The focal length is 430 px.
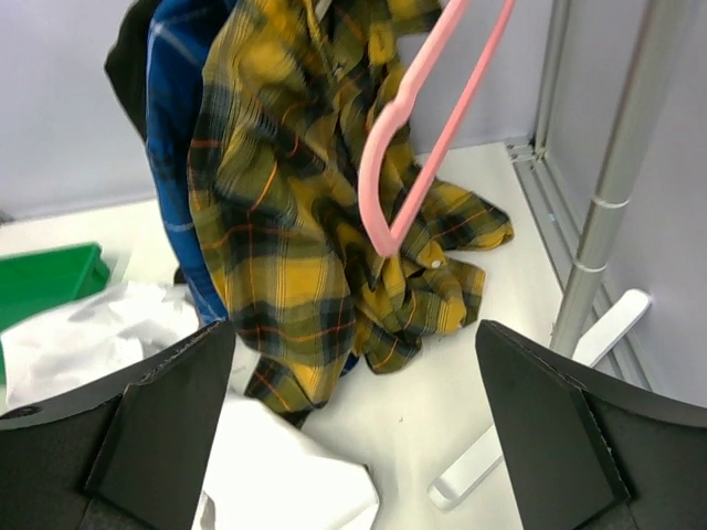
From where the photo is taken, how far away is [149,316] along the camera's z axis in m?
0.613

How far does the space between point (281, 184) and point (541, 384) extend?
0.275 m

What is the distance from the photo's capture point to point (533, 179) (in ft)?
2.570

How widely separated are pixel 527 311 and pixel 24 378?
0.656m

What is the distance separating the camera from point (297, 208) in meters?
0.361

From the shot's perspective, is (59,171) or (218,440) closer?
(218,440)

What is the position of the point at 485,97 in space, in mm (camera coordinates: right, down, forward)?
(232, -313, 783)

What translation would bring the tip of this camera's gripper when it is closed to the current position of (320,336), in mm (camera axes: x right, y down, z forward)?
(-38, 52, 318)

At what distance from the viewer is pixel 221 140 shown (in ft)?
0.956

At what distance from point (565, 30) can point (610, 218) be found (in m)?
0.550

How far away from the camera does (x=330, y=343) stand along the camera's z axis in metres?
0.482

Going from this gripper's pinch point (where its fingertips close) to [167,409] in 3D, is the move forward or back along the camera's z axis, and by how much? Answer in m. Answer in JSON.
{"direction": "back", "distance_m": 0.051}

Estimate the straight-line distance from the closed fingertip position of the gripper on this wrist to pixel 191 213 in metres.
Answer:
0.224

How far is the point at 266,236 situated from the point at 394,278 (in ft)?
0.668

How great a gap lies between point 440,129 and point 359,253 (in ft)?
1.445

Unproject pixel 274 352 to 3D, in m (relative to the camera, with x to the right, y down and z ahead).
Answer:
(-0.093, 0.092, 0.482)

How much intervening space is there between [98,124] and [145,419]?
90.4 centimetres

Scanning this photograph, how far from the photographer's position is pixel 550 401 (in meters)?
0.093

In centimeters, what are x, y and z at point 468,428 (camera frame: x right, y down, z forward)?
(13.3, 19.0, 51.5)

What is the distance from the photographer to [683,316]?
0.482 metres

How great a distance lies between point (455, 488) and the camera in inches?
18.04

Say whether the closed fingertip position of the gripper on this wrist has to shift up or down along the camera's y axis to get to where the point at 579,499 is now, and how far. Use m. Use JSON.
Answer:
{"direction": "down", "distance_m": 0.024}

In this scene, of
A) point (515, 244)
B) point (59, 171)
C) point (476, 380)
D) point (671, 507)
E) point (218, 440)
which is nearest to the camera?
point (671, 507)

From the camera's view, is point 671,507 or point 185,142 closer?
point 671,507

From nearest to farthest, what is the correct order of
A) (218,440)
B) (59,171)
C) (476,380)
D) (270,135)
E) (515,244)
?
(270,135) → (218,440) → (476,380) → (515,244) → (59,171)

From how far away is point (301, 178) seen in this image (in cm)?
35.6
